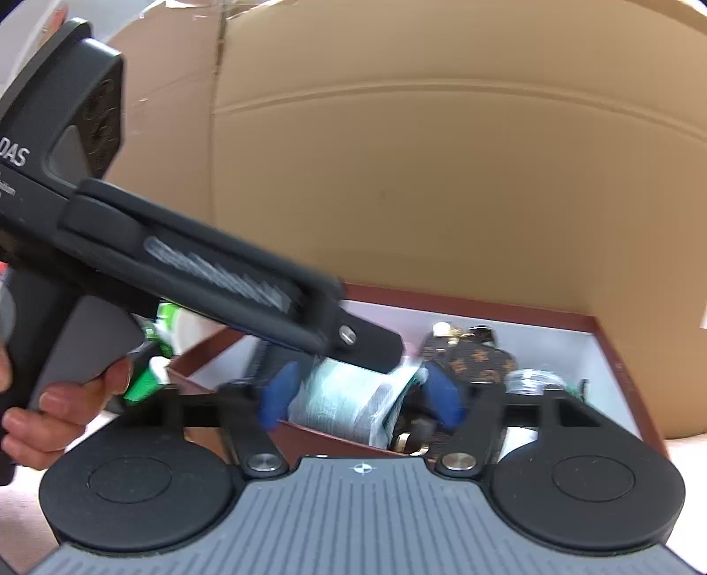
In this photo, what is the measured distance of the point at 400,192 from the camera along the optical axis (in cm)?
27.7

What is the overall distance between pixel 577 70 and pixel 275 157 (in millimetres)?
299

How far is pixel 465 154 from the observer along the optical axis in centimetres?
24.7

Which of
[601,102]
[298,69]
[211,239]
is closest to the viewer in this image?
[211,239]

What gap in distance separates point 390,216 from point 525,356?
0.577ft

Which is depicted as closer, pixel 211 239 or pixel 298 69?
pixel 211 239

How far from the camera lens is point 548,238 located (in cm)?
24.3

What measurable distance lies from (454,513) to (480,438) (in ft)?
0.079

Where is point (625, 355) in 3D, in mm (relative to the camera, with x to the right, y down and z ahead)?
(256, 65, 242)

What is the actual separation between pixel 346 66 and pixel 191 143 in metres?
0.218

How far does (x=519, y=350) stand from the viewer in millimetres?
270

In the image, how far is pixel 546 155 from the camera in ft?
0.728

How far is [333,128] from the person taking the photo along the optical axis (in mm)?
279

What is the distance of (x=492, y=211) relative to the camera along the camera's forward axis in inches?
10.01

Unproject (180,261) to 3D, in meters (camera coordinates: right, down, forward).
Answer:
(-0.043, -0.007, 0.069)

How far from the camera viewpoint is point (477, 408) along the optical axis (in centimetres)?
8.0

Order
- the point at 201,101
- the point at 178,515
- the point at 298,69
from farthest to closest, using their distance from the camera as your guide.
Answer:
1. the point at 201,101
2. the point at 298,69
3. the point at 178,515

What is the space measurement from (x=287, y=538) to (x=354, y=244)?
0.281 meters

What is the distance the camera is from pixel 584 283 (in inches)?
9.52

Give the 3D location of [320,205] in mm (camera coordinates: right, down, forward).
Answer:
(-41, -80, 307)

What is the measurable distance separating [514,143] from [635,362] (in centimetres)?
24.2

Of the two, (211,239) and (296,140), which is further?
(296,140)

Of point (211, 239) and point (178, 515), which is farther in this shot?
point (211, 239)
